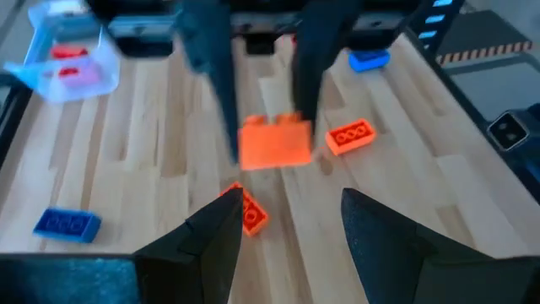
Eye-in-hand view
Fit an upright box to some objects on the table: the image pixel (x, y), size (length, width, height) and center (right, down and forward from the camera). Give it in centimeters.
blue toy brick: [62, 225]; [7.2, 3.5, 2.2]; [-24.8, 9.4, 33.9] cm

